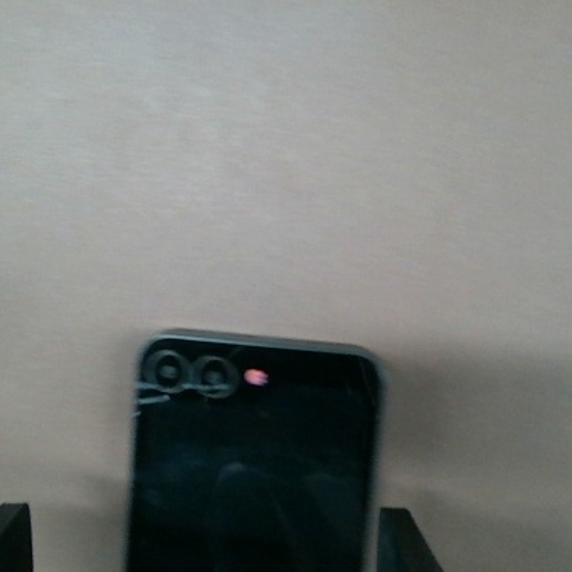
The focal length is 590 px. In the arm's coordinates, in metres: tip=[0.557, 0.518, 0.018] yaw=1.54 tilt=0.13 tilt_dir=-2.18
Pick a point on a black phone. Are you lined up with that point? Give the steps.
Black phone: at (257, 427)
Going straight down, the gripper lands at: (215, 509)
Offset right in the image ~ 0.012 m
Offset up in the image ~ 0.024 m
Image right, in the arm's axes = (cos(yaw), sin(yaw)) = (cos(1.54), sin(1.54)) = (0.031, 1.000)
Image up, in the arm's axes = (-sin(yaw), cos(yaw)) = (-1.000, 0.031)
Move = offset right * image right + offset up * image up = 0.012 * (0.031, 1.000) + 0.024 * (-1.000, 0.031) = (-0.024, 0.013) m
New position = tip + move = (0.557, 0.518) + (-0.024, 0.013) = (0.533, 0.531) m
Length of the move = sqrt((-0.024)**2 + 0.013**2) = 0.027 m
Lined up (within 0.02 m)? 0.027 >= 0.02, so no
